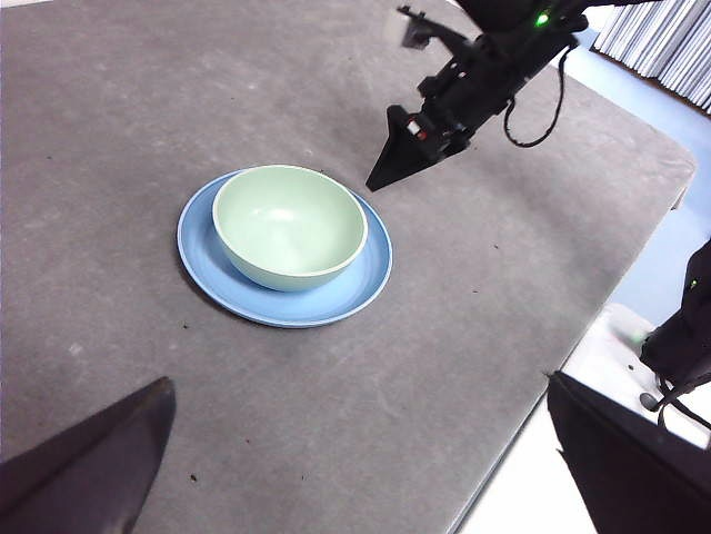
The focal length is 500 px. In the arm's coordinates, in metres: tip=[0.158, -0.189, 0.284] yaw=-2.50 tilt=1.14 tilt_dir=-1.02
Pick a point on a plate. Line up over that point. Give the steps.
Plate: pixel (371, 261)
Where the gripper would land: below the picture
Error right in the picture ≈ 0.057 m
Error up in the picture ≈ 0.290 m
Picture right, in the arm's axes = (cos(yaw), sin(yaw)) = (cos(-2.50), sin(-2.50)) = (-0.801, -0.598)
Picture up, in the arm's axes = (-sin(yaw), cos(yaw)) = (0.598, -0.801)
Move = error right × picture right + error up × picture up = 0.057 × (-0.801, -0.598) + 0.290 × (0.598, -0.801) = (0.128, -0.266) m
New position = tip + move = (0.158, -0.189) + (0.128, -0.266) = (0.286, -0.455) m
Distance to move = √(0.128² + (-0.266)²) = 0.295 m
Lined up to begin with (within 0.02 m)? 0.295 ≥ 0.02, so no
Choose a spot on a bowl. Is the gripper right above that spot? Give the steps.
Bowl: pixel (290, 223)
Where the gripper would land: below the picture
Error right in the picture ≈ -0.028 m
Error up in the picture ≈ 0.327 m
Picture right, in the arm's axes = (cos(yaw), sin(yaw)) = (cos(-2.50), sin(-2.50)) = (-0.801, -0.598)
Picture up, in the arm's axes = (-sin(yaw), cos(yaw)) = (0.598, -0.801)
Move = error right × picture right + error up × picture up = -0.028 × (-0.801, -0.598) + 0.327 × (0.598, -0.801) = (0.218, -0.245) m
New position = tip + move = (0.158, -0.189) + (0.218, -0.245) = (0.376, -0.434) m
Distance to move = √(0.218² + (-0.245)²) = 0.328 m
Lined up (within 0.02 m)? 0.328 ≥ 0.02, so no
